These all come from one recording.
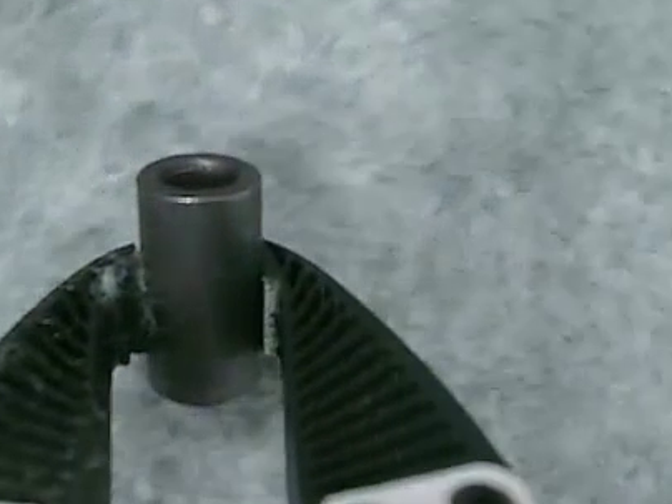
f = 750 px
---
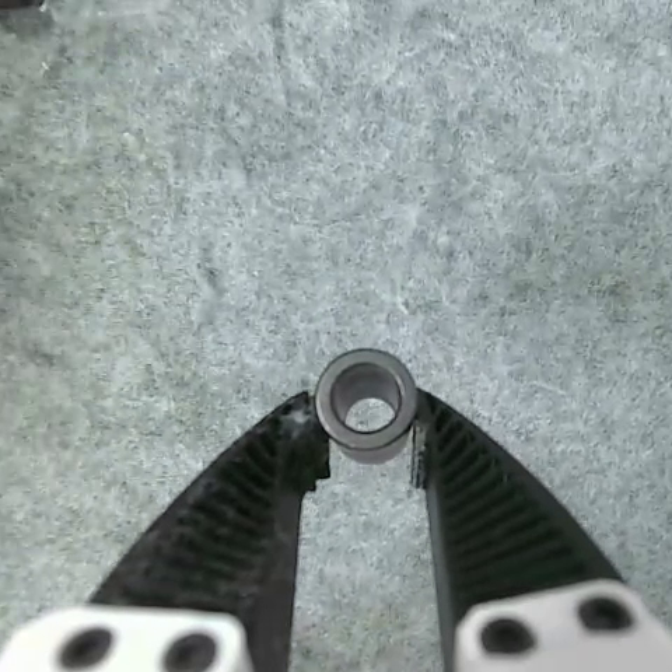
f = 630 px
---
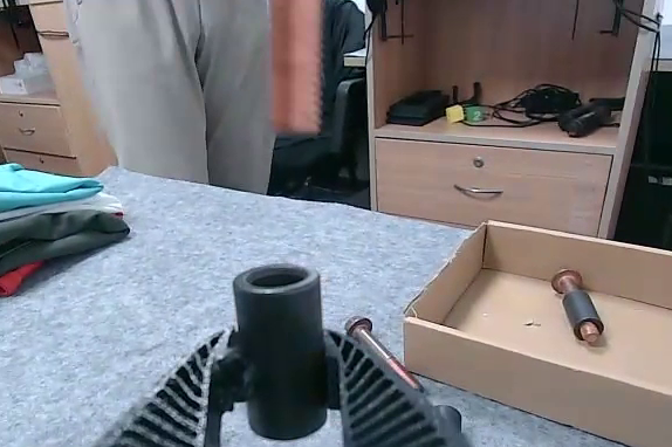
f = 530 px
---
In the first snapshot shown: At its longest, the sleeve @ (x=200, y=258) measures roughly 0.039 metres.
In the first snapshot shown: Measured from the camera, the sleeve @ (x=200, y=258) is 0.109 metres away.
